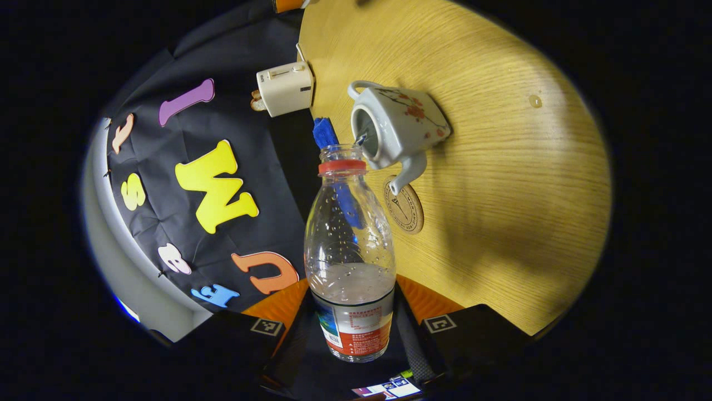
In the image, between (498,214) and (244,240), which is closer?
(498,214)

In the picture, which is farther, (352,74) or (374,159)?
(352,74)

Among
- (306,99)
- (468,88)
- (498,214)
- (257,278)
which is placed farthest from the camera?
(257,278)

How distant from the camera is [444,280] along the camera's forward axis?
219 mm

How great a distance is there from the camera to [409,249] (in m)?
0.29

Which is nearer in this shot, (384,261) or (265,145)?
(384,261)

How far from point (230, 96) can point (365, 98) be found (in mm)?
719

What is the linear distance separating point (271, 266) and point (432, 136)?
787mm

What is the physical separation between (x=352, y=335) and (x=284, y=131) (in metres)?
0.68

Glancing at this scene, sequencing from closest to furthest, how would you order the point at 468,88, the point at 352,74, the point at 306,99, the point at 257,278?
1. the point at 468,88
2. the point at 352,74
3. the point at 306,99
4. the point at 257,278

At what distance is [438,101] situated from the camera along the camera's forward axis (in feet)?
0.38

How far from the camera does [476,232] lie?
140 millimetres

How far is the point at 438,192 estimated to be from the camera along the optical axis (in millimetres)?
178

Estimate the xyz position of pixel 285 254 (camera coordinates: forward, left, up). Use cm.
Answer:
(66.5, 28.8, -23.7)

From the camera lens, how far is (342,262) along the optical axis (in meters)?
0.09

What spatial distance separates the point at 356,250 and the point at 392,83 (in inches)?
7.65

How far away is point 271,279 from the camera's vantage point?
0.68 metres

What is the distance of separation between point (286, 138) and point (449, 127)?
0.60m

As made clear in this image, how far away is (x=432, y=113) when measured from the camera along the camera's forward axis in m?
0.11

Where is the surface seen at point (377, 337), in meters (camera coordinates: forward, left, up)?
(0.097, -0.017, -0.114)

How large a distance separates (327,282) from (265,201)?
0.60m

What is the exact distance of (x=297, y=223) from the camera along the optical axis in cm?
64.6

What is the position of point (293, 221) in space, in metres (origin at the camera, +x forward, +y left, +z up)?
(0.640, 0.230, -0.075)
